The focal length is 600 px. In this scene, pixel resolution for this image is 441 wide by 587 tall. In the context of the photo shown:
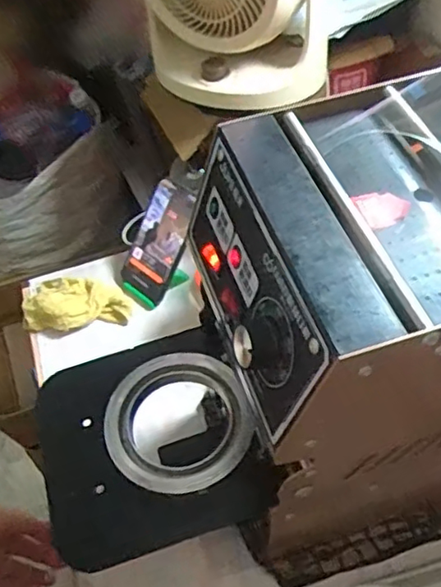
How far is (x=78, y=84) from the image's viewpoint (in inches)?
44.05

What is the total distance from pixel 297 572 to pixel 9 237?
0.815 m

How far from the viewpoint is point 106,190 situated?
1.194m

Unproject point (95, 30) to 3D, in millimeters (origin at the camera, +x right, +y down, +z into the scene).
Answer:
(-230, -484, 1106)

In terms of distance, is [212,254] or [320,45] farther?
[320,45]

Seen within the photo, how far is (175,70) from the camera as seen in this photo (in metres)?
0.807

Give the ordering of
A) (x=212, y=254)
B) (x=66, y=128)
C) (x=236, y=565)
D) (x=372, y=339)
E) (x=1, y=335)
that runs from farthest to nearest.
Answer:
(x=1, y=335), (x=66, y=128), (x=236, y=565), (x=212, y=254), (x=372, y=339)

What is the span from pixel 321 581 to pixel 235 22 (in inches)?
25.52

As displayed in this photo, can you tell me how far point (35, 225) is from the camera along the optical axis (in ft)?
3.721

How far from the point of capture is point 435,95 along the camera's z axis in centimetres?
41.3

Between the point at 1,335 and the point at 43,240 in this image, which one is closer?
the point at 43,240

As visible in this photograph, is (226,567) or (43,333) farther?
(43,333)

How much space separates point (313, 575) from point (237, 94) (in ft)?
1.958

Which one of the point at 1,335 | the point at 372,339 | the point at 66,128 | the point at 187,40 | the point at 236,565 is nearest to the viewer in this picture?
the point at 372,339

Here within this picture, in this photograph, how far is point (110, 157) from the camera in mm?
1153

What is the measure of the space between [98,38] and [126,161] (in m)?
0.231

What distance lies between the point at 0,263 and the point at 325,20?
0.779m

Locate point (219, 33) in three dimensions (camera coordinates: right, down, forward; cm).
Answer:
(-0.1, -32.8, 75.9)

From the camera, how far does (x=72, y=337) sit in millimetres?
813

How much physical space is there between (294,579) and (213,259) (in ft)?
1.197

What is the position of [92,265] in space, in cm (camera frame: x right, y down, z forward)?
(-18.5, -4.1, 87.2)

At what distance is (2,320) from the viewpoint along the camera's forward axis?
1.356 m

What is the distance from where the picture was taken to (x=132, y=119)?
1.127m
